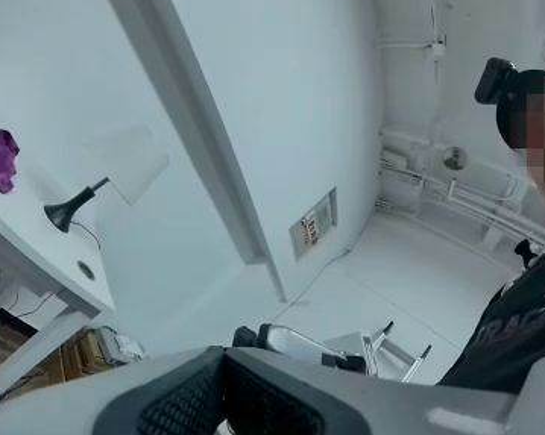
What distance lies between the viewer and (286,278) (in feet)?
5.991

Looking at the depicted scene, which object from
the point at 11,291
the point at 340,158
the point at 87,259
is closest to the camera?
the point at 87,259

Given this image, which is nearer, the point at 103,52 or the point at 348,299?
the point at 103,52

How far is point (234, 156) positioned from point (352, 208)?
1.506m

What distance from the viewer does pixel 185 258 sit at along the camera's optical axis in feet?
4.029

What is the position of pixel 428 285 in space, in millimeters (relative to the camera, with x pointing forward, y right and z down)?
(2014, 1506, 611)

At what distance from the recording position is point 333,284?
86.31 inches

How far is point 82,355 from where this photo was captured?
73.8 centimetres

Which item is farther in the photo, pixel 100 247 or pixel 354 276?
pixel 354 276

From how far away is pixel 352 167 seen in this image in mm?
1926

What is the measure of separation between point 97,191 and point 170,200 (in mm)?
348

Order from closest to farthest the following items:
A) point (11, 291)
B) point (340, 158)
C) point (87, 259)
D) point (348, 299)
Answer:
point (87, 259) < point (11, 291) < point (340, 158) < point (348, 299)

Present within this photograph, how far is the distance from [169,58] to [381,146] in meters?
2.024

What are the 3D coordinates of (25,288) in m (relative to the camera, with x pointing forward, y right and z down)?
(0.620, -1.078, 0.310)

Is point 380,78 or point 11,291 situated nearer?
point 11,291

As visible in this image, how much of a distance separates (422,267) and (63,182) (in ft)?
9.241

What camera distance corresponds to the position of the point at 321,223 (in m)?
1.940

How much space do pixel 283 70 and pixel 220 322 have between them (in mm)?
1706

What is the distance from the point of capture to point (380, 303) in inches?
78.24

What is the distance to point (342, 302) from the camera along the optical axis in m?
2.046

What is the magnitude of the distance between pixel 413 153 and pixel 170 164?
2058mm

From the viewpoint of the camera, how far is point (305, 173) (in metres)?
1.499

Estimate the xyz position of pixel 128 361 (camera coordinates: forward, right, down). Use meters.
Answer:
(0.891, -0.710, 0.750)
